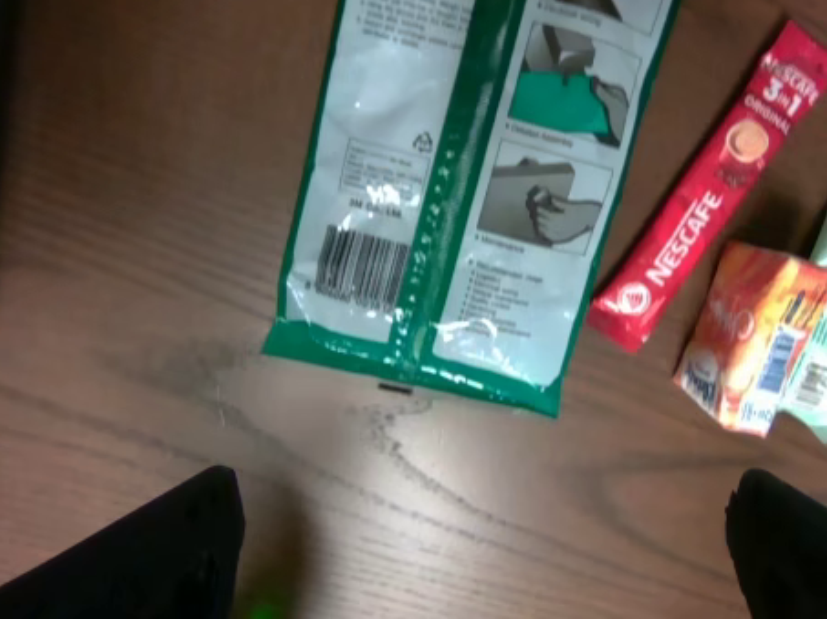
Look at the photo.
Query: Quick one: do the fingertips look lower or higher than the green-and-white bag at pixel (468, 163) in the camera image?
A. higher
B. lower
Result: B. lower
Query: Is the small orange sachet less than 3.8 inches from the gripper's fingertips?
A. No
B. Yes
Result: A. No
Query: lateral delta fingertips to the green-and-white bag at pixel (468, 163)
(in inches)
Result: 0.2 inches to the left
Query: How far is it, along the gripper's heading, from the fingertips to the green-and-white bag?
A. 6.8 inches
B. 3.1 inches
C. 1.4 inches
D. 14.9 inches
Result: A. 6.8 inches
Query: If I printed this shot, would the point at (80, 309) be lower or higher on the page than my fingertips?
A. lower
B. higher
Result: B. higher
